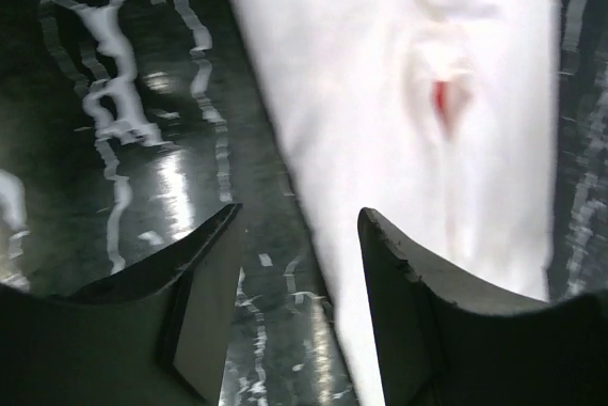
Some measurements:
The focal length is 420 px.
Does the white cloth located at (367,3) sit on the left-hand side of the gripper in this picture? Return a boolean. False
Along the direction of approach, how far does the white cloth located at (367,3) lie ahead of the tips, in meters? 0.125 metres.
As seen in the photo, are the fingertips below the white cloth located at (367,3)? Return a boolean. True.
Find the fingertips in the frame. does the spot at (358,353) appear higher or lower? Lower.
